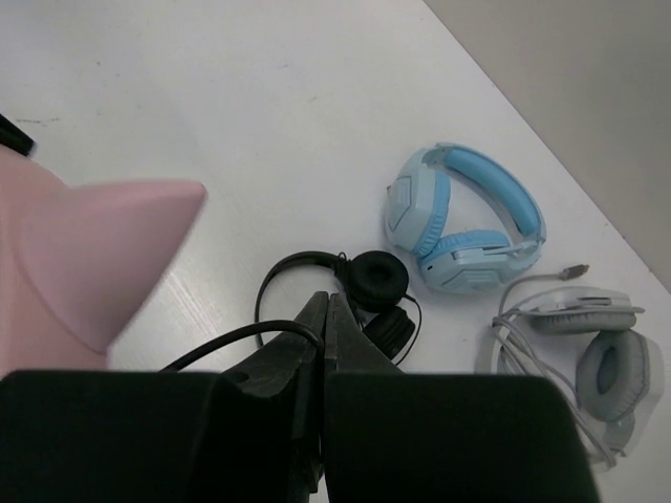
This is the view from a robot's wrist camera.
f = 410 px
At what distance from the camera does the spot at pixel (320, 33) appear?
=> 62 cm
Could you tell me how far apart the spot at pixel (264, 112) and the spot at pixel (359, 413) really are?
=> 55 cm
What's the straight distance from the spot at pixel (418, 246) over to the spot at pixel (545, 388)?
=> 42 cm
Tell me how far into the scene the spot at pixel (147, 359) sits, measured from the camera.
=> 39 cm
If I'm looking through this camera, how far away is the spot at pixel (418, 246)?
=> 45 cm
